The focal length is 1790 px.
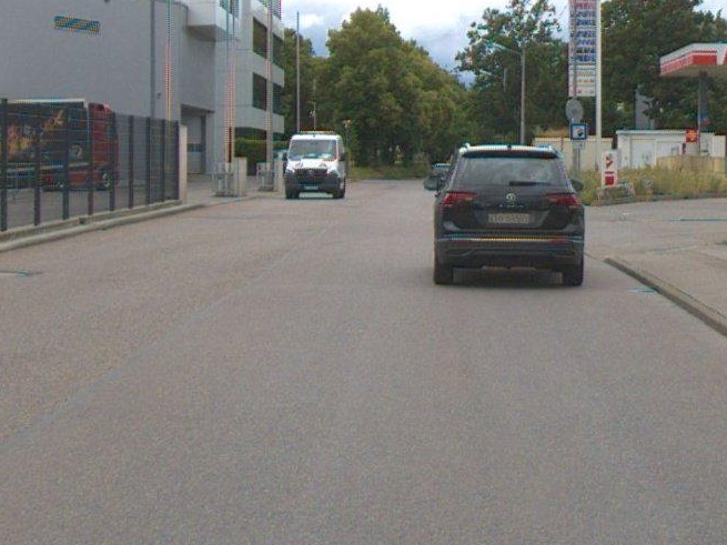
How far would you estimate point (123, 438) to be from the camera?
989 cm

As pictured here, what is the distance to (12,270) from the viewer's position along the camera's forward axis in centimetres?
2432

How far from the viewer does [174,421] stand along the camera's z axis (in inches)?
419

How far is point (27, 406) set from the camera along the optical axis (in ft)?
36.8

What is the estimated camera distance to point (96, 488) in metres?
8.58

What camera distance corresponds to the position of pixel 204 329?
16164 mm

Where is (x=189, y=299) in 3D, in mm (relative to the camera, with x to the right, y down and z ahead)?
(-1836, 257, 19252)

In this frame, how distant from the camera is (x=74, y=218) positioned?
3557 cm

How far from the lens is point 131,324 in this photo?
53.9 feet

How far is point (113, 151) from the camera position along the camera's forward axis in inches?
1553

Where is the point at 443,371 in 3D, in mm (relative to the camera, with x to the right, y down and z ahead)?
(583, 673, 13002)

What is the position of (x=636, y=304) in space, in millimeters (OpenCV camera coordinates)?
(2884, 328, 18863)
